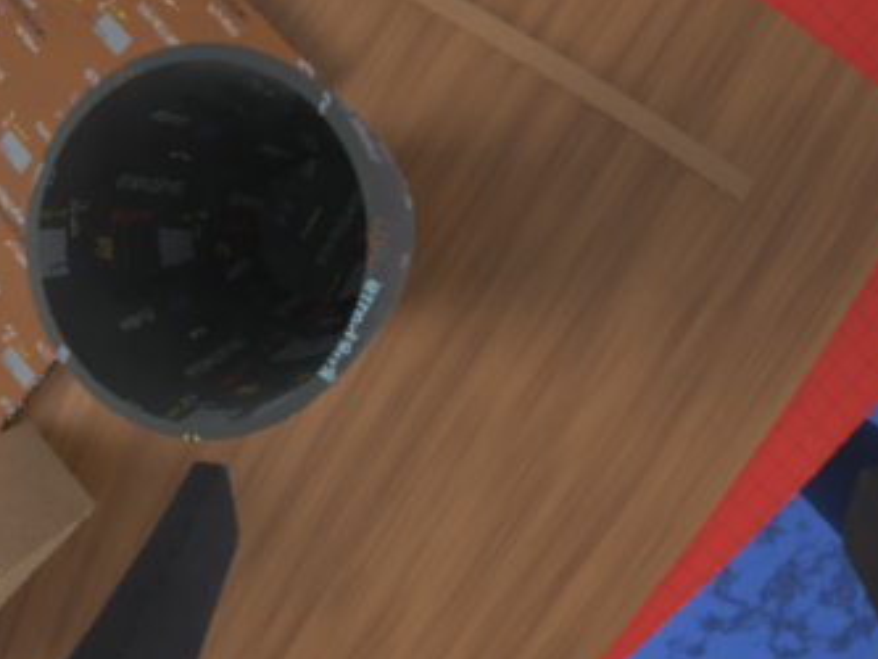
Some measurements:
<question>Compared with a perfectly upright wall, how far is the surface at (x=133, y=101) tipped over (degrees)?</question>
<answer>1</answer>
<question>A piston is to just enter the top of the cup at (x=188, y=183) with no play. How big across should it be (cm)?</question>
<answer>8</answer>
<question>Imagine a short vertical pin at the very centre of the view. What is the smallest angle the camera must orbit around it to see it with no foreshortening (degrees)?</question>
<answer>80</answer>
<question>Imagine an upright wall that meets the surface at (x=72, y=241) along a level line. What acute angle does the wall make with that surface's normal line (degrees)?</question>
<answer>89</answer>
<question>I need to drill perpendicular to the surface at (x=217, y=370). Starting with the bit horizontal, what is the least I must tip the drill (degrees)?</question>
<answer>4</answer>
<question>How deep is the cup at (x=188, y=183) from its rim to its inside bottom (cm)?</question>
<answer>12</answer>
